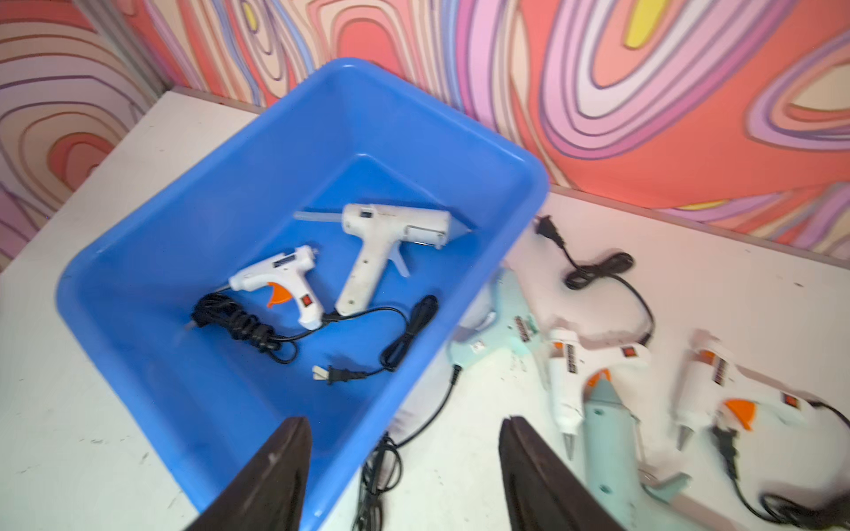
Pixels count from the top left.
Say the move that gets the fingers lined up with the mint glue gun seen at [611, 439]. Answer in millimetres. right by 194 mm, down by 183 mm
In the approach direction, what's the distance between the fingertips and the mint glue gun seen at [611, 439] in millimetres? 127 mm
